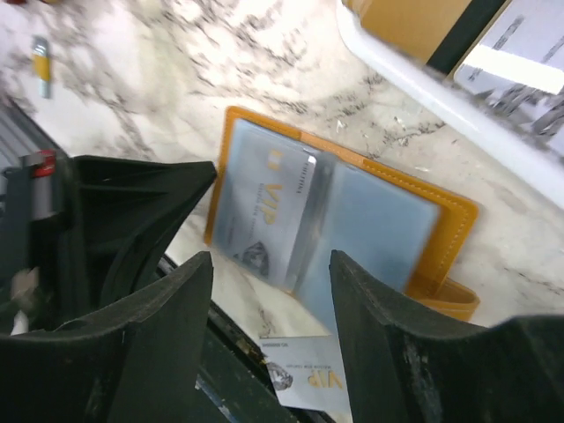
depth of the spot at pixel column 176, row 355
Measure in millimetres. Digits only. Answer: 98
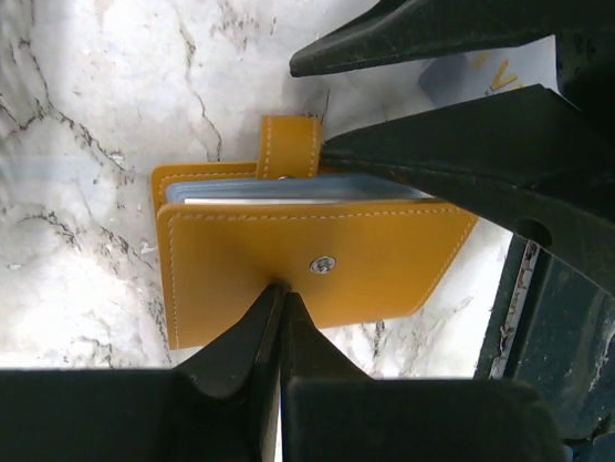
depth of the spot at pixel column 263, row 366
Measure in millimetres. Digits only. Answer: 83
